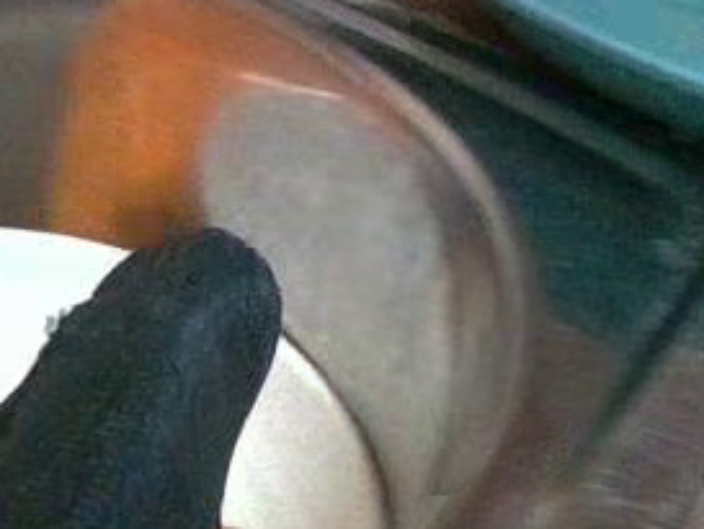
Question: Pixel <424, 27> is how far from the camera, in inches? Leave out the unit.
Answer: 10.5

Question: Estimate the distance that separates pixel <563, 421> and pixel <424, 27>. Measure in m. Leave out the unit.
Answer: 0.136

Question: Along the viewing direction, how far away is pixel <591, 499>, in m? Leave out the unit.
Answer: 0.151

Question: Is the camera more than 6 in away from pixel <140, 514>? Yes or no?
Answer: No

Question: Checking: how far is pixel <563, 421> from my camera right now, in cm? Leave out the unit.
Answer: 16.3

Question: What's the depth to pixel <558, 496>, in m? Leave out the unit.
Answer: 0.150

